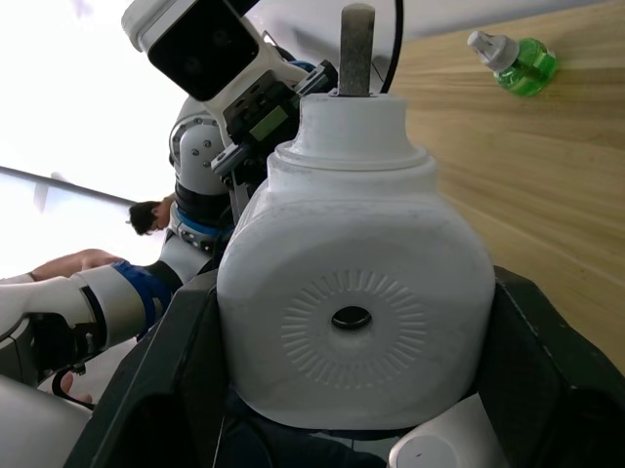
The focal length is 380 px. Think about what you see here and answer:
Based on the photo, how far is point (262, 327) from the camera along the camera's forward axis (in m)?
0.077

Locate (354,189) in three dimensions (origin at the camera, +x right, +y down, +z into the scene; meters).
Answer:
(0.008, -0.008, 0.072)

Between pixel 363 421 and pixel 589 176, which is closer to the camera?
pixel 363 421

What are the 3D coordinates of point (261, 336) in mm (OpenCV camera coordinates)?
(-11, 21, 78)

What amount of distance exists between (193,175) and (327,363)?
0.763ft

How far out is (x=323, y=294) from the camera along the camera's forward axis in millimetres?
75

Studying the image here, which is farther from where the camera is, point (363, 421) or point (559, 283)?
point (559, 283)

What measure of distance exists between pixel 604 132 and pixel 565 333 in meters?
0.279

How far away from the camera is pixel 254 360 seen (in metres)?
0.081

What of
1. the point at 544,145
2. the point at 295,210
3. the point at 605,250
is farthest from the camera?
the point at 544,145

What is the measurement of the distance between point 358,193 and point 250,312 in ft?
0.103

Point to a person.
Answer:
[69, 268]

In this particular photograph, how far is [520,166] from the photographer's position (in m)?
0.330

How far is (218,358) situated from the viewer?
7.9 cm

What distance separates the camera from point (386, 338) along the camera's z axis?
0.260ft

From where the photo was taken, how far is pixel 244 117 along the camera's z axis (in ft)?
0.577

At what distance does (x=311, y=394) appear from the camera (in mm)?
84

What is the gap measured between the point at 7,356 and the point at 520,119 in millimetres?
438
